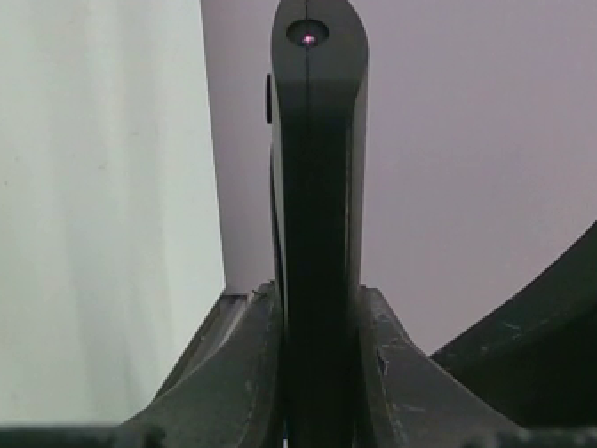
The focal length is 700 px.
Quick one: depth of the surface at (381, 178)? about 0.716 m
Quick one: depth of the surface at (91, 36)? about 0.384 m
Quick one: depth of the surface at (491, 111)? about 0.683 m
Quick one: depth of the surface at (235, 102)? about 0.712 m
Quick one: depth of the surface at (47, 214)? about 0.332 m
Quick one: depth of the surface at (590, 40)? about 0.652 m
